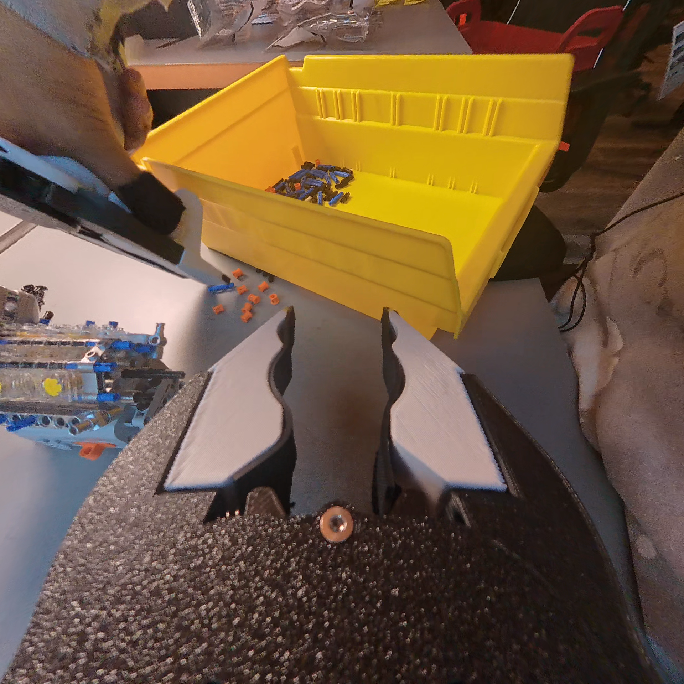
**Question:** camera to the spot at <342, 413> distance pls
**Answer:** 20 cm

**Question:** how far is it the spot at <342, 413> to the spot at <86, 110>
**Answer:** 22 cm

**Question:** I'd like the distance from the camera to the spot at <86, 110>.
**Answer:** 14 cm

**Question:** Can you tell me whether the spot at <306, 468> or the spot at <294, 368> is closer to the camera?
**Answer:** the spot at <306, 468>

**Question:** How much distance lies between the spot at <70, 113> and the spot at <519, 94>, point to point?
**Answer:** 30 cm

